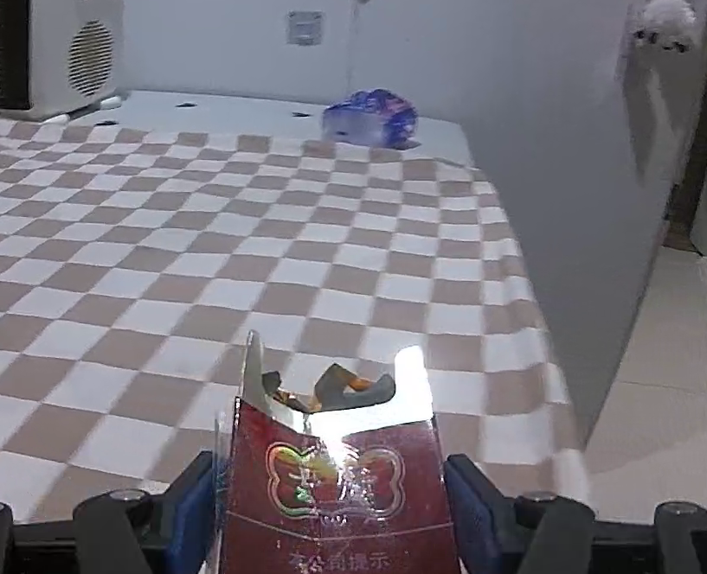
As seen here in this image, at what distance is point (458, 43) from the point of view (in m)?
0.99

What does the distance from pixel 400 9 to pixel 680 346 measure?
5.364 feet

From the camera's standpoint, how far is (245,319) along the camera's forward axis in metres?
0.41

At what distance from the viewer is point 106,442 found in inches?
11.62

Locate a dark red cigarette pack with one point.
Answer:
[331, 559]

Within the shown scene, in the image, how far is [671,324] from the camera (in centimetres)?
216.7

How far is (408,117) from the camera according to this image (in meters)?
0.84

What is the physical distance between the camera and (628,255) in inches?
44.39

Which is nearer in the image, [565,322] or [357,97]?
[357,97]

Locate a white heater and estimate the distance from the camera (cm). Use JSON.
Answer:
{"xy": [59, 36], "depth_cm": 76.8}

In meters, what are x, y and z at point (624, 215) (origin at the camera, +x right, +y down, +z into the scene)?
(0.490, -0.132, 1.096)

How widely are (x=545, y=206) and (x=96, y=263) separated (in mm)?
841

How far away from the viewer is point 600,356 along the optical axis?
1.23 meters

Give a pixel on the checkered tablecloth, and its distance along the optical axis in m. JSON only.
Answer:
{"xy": [33, 274], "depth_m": 0.436}

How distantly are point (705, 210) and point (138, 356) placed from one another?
3089 millimetres

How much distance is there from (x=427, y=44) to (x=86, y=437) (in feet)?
2.90

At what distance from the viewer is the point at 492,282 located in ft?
1.61

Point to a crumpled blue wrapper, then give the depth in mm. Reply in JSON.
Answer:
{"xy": [370, 118], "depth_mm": 788}

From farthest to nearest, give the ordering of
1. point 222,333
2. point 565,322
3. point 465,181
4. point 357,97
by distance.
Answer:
point 565,322 → point 357,97 → point 465,181 → point 222,333

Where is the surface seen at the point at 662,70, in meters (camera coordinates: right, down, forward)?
(0.525, -0.373, 0.968)

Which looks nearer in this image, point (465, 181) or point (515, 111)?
point (465, 181)
